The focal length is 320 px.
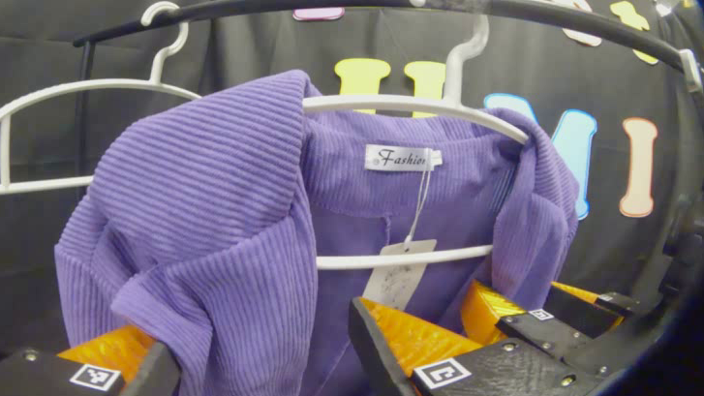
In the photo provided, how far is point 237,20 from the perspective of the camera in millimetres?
886

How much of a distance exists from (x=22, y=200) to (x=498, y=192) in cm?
106.7

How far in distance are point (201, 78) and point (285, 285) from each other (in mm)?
1100

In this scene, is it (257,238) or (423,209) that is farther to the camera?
(423,209)

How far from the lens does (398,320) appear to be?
0.127 m

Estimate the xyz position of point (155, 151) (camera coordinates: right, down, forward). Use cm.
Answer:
(-7.3, -1.9, 9.8)

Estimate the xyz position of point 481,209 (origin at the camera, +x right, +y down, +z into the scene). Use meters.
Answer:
(0.097, 0.013, 0.215)

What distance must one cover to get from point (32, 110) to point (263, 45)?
805 mm

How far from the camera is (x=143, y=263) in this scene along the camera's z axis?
106 mm

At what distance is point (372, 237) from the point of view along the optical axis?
19.6 centimetres

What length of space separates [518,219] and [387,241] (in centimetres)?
9.5

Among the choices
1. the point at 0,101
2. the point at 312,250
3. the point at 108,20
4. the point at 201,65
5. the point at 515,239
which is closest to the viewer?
the point at 312,250

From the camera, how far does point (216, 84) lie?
939 mm

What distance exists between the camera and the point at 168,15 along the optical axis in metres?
0.208

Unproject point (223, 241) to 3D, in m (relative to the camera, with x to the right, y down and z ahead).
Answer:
(-0.046, 0.020, 0.106)

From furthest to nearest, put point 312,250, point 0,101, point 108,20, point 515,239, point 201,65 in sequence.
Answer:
point 201,65 > point 108,20 > point 0,101 > point 515,239 > point 312,250

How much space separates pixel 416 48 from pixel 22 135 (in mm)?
1182

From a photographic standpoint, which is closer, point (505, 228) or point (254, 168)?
point (254, 168)

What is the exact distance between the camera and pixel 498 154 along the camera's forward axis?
211mm

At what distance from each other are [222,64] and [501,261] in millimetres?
1061

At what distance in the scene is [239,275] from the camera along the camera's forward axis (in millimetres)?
111

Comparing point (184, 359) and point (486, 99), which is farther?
point (486, 99)

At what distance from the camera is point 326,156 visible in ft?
0.535
